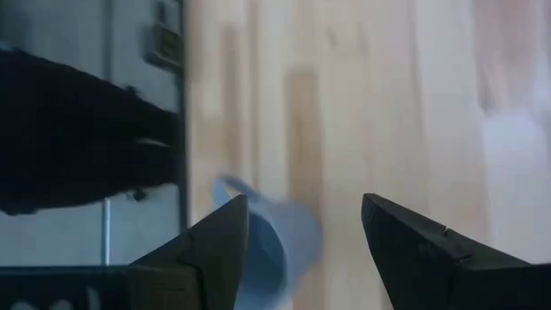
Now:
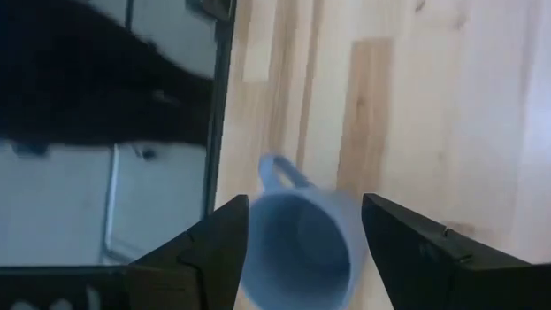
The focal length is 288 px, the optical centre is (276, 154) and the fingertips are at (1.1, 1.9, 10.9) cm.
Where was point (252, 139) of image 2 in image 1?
[215, 168]
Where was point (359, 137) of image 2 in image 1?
[301, 152]
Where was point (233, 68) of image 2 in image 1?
[192, 108]
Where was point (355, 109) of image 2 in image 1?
[294, 129]
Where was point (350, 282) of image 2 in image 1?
[288, 284]
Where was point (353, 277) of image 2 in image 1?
[289, 280]
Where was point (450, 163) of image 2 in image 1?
[376, 166]
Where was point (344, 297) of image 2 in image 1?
[282, 296]
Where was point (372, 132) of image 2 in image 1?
[311, 146]
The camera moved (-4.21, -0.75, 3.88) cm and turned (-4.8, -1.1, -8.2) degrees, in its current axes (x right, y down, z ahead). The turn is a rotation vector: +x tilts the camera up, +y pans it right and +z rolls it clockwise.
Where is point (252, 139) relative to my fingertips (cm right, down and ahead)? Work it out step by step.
Match in image 1: (215, 168)
Lens distortion: small
Without the rotation = (215, 168) rotated by (4.8, 1.1, 8.2) degrees = (221, 136)
Parallax in x = 221 - 252 = -31 px
Pixels from centre = 221 - 276 = -55 px
Depth = (focal length × move right - pixels from centre × move ahead) / parallax = (288 × (-4.21) - (-55) × 3.88) / (-31) = (-1212.48 - (-213.4)) / (-31) = -999.08 / (-31) = 32.2 cm
Right of the camera = (x - centre x) × depth / focal length = (252 - 276) × 32.2 / 288 = -2.7 cm
Down from the camera = (y - centre y) × depth / focal length = (139 - 154) × 32.2 / 288 = -1.7 cm
From the fingertips = (right, down, depth) - fingertips = (-2.7, -1.7, 32.2) - (1.1, 1.9, 10.9) = (-3.8, -3.6, 21.3) cm
If I closed now, would that point be between the fingertips? no
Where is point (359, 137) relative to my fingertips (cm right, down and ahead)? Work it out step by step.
Match in image 1: (301, 152)
Lens distortion: small
Without the rotation = (301, 152) rotated by (4.8, 1.1, 8.2) degrees = (308, 132)
Parallax in x = 308 - 359 = -51 px
Pixels from centre = 308 - 276 = 32 px
Depth = (focal length × move right - pixels from centre × move ahead) / parallax = (288 × (-4.21) - 32 × 3.88) / (-51) = (-1212.48 - 124.16) / (-51) = -1336.64 / (-51) = 26.2 cm
Right of the camera = (x - centre x) × depth / focal length = (359 - 276) × 26.2 / 288 = 7.6 cm
Down from the camera = (y - centre y) × depth / focal length = (137 - 154) × 26.2 / 288 = -1.5 cm
From the fingertips = (right, down, depth) - fingertips = (7.6, -1.5, 26.2) - (1.1, 1.9, 10.9) = (6.5, -3.4, 15.3) cm
If I closed now, would that point be between the fingertips? no
